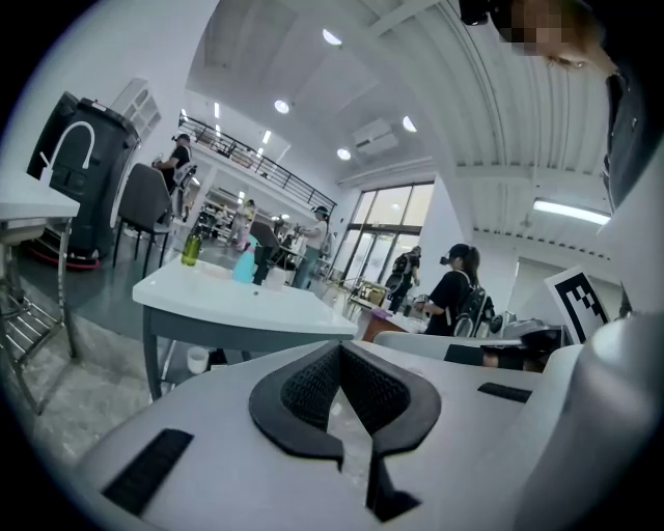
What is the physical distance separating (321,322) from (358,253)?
209.17 inches

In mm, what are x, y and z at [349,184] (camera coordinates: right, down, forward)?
(610, -3637, 6634)

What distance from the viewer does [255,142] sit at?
489.0 centimetres

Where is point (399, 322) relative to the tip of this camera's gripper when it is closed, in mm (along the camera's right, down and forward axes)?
(520, 422, 1085)

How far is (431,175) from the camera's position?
409.7 cm

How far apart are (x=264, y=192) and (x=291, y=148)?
218.3 centimetres

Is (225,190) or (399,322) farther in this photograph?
(225,190)

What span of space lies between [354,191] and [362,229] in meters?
2.19

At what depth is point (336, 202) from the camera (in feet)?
23.89

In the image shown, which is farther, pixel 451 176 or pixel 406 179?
pixel 406 179

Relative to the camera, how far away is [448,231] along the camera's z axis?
127.94 inches

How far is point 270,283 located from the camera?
0.67 m

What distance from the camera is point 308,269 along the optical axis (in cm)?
255.1

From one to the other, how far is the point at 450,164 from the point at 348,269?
4.66 metres

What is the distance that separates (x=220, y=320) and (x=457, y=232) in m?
4.25

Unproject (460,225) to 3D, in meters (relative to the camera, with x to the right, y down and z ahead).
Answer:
(2.399, -0.749, 2.522)

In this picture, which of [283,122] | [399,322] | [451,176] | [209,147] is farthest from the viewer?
[283,122]

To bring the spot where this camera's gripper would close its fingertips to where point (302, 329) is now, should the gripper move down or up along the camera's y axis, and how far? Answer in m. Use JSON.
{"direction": "down", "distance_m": 0.139}

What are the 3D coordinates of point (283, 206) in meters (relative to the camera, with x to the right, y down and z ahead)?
(-2.113, -2.346, 6.018)

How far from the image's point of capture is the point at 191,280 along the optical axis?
1.226 ft

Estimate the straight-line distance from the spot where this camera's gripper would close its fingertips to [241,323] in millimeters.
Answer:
336

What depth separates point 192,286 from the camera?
0.34 m

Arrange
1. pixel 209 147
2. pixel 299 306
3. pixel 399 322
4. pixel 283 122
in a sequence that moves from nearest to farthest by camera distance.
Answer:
pixel 299 306 → pixel 399 322 → pixel 209 147 → pixel 283 122

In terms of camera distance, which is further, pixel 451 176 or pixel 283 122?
pixel 283 122

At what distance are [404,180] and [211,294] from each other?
610.3 cm

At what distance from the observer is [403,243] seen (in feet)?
14.94

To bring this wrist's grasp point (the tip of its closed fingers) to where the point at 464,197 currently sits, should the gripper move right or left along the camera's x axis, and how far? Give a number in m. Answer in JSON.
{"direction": "right", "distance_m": 1.963}
